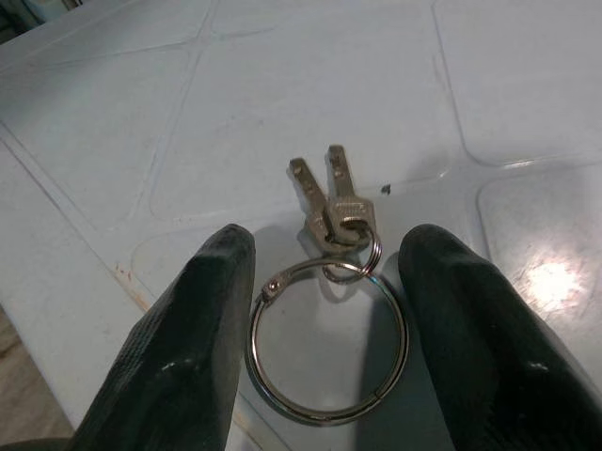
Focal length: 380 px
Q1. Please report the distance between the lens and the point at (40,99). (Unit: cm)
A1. 17.4 cm

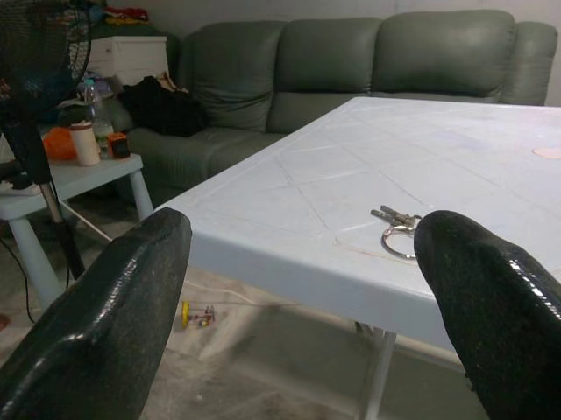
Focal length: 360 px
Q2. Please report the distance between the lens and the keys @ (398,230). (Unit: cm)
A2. 29.3 cm

